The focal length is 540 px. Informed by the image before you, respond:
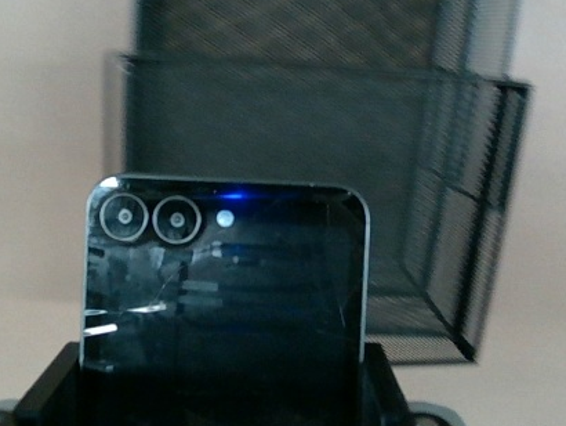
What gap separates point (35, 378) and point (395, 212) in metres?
0.380

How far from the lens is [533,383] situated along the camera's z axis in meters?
0.608

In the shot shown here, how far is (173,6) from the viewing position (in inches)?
16.59

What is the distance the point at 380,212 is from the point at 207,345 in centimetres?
38.1

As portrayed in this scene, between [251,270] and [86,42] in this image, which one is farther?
[86,42]

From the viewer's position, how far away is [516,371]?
59.9cm

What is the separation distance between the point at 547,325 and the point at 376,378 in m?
0.523

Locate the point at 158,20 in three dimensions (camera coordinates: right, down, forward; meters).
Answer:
(-0.102, -0.158, 0.422)

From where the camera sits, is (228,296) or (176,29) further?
(176,29)

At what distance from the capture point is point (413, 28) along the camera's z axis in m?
0.458

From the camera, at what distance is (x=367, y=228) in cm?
14.1

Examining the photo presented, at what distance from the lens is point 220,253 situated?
0.141m

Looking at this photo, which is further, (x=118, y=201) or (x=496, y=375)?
(x=496, y=375)

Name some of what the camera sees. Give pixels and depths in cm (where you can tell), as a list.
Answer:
- mesh basket (329, 100)
- squarish black folded phone (224, 327): 14.3 cm

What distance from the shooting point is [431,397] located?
0.595 metres

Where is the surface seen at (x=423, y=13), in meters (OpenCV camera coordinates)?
(0.121, -0.173, 0.454)

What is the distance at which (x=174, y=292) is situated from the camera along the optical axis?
14.2cm

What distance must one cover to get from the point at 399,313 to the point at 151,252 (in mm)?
336
